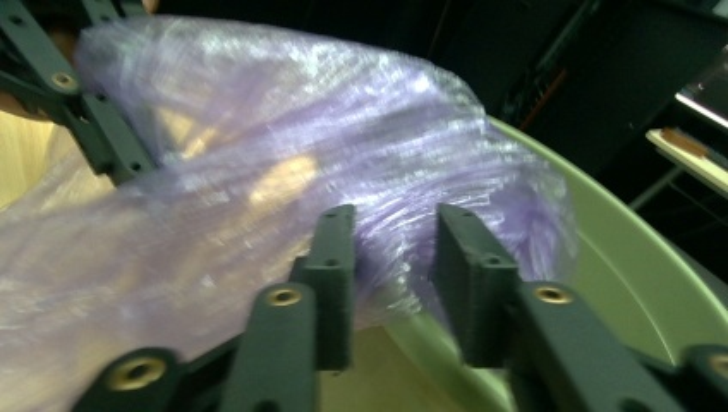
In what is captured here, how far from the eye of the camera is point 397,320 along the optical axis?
0.10 metres

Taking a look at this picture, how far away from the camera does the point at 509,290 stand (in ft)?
0.25

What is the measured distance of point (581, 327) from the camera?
2.38 inches

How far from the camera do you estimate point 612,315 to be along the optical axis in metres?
0.23

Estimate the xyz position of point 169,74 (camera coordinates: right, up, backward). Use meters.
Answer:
(-0.076, 0.051, -0.145)

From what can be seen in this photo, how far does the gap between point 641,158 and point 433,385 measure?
1872 millimetres

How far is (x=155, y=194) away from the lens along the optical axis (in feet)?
0.37

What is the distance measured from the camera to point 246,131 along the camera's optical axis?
15.1cm

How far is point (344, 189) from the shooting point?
0.459ft

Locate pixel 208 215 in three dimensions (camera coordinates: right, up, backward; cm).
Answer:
(-5.4, -0.3, -13.1)

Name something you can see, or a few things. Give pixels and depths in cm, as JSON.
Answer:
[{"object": "bag", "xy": [284, 172], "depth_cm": 14.3}]

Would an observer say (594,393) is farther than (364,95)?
No

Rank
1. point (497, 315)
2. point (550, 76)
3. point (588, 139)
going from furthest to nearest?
1. point (550, 76)
2. point (588, 139)
3. point (497, 315)

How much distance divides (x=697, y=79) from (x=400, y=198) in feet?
6.15

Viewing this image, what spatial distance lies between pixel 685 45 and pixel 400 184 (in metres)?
1.71

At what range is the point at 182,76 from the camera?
0.14 m

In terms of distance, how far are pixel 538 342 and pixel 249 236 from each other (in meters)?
0.10

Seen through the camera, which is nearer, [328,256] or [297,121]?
[328,256]
